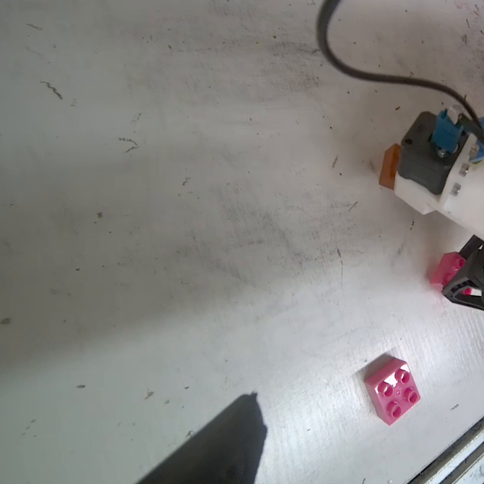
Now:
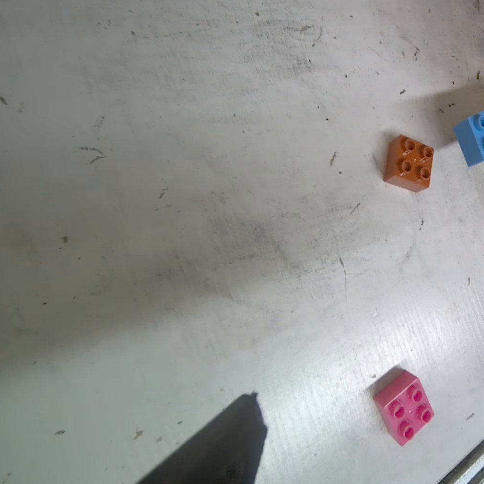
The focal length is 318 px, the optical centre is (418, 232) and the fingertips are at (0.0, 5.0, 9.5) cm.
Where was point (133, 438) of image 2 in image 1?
[144, 397]
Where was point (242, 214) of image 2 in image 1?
[252, 205]
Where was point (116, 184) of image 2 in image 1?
[146, 170]
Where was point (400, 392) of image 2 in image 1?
[389, 375]
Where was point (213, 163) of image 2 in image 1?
[230, 159]
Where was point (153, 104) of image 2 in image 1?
[182, 106]
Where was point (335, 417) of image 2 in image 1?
[327, 395]
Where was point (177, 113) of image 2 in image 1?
[202, 114]
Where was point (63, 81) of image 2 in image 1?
[109, 83]
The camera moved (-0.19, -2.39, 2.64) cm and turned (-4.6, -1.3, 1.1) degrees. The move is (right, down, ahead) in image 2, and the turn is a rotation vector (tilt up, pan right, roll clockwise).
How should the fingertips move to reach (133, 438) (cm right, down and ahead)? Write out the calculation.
Match in image 1: (144, 397)
Lens distortion: small
Corrected for the turn = (144, 397) rotated by (4.6, 1.3, -1.1) degrees = (169, 368)
Shift in y = 368 − 438 = -70 px
Pixels from centre = 368 − 232 = 136 px
Depth = (focal length × move down − pixels from centre × move ahead) / shift = (318 × (-2.39) − 136 × 2.64) / (-70) = (-760.02 − 359.04) / (-70) = -1119.06 / (-70) = 16.0 cm
Right of the camera ≈ -14.4 cm
Down from the camera ≈ 9.7 cm
Offset = (right, down, depth) − fingertips = (-14.4, 9.7, 16.0) − (0.0, 5.0, 9.5) = (-14.4, 4.7, 6.5) cm
Would the fingertips close on that exact spot? no
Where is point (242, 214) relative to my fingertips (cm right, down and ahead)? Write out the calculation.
Match in image 1: (252, 205)
Lens distortion: small
Corrected for the turn = (252, 205) rotated by (4.6, 1.3, -1.1) degrees = (259, 183)
Shift in y = 183 − 214 = -31 px
Pixels from centre = 183 − 232 = -49 px
Depth = (focal length × move down − pixels from centre × move ahead) / shift = (318 × (-2.39) − (-49) × 2.64) / (-31) = (-760.02 − (-129.36)) / (-31) = -630.66 / (-31) = 20.3 cm
Right of the camera = (x − centre x) × depth / focal length = (242 − 418) × 20.3 / 318 = -11.2 cm
Down from the camera = (y − centre y) × depth / focal length = (214 − 232) × 20.3 / 318 = -1.1 cm
Offset = (right, down, depth) − fingertips = (-11.2, -1.1, 20.3) − (0.0, 5.0, 9.5) = (-11.2, -6.1, 10.8) cm
Would the fingertips close on that exact spot? no
